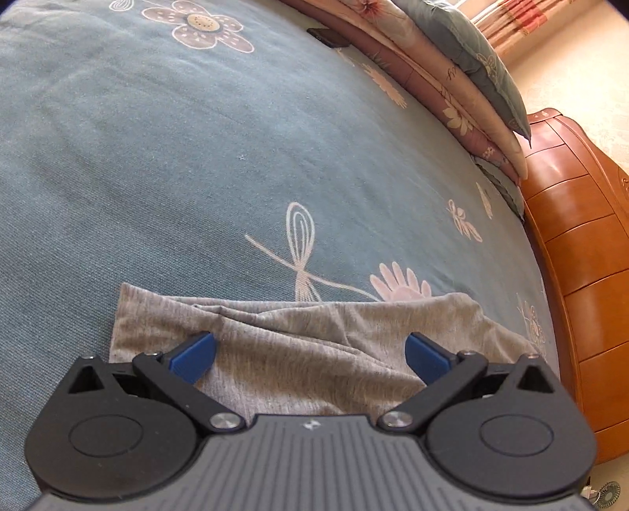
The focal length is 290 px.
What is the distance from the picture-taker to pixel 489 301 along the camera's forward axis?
16.30 inches

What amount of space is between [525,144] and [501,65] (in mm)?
729

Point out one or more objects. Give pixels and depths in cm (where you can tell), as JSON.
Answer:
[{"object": "blue flowered bedspread", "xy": [177, 164], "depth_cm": 17.8}, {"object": "wooden headboard", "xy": [582, 235]}, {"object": "grey cloth", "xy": [314, 335], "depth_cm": 17.6}]

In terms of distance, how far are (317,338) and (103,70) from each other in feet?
0.94

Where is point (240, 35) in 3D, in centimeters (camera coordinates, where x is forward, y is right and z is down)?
(31.6, -10.2, -33.0)

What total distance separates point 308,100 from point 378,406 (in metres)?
0.34

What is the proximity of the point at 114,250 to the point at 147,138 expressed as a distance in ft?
0.30

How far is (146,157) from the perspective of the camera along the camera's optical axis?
0.17 meters

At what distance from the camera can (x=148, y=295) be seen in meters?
0.12

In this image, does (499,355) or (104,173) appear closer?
(104,173)

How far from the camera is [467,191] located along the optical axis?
58.9 centimetres

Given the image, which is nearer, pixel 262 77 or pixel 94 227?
pixel 94 227

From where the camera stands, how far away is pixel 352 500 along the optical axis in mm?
38

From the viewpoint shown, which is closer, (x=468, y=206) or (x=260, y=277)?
(x=260, y=277)

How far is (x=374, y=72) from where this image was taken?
606 millimetres

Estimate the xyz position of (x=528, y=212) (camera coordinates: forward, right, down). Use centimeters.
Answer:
(101.7, 96.1, -23.7)

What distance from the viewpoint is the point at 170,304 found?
4.66 inches

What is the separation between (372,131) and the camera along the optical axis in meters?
0.40
